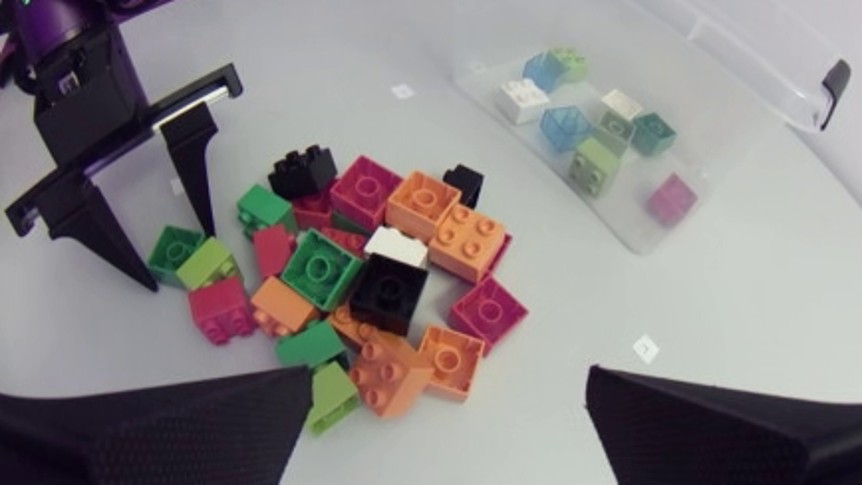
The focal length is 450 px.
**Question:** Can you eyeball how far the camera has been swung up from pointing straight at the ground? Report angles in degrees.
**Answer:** 34

